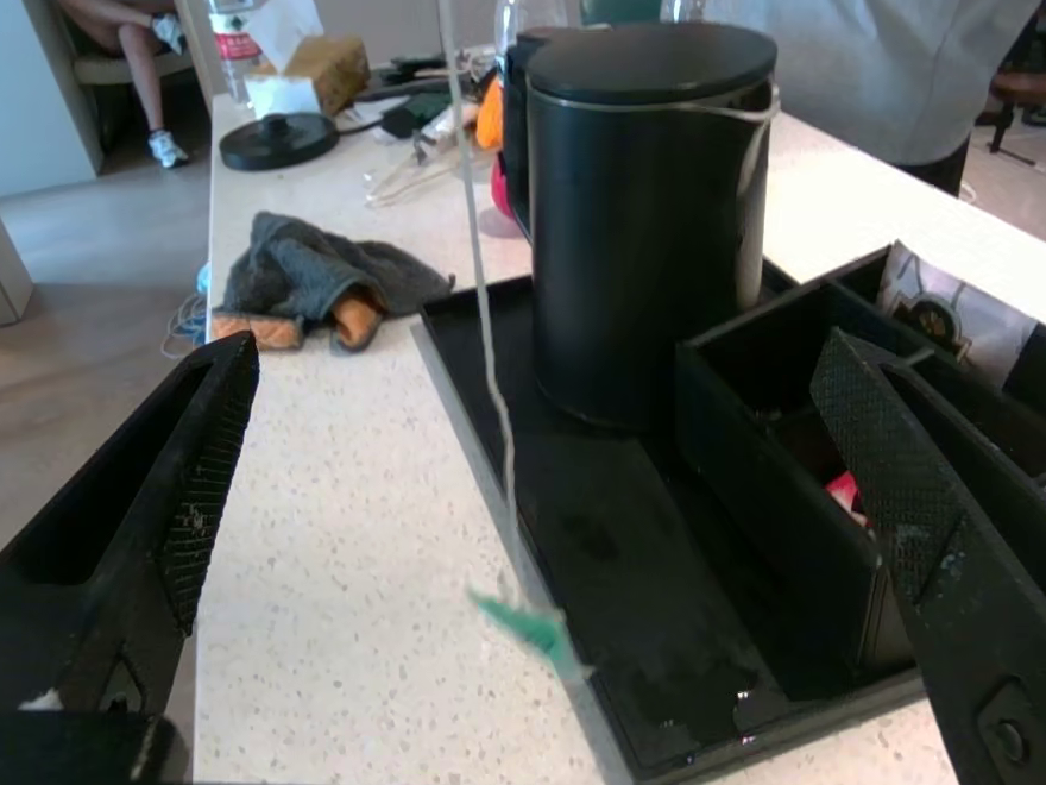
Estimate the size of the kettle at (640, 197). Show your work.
Real span ≈ 21.4 cm
Edge pixels: (635, 431), (644, 24)
Span in the image = √((644 − 635)² + (431 − 24)²) = 407 px
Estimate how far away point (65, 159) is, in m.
3.465
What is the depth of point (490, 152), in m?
0.797
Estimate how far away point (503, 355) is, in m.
0.512
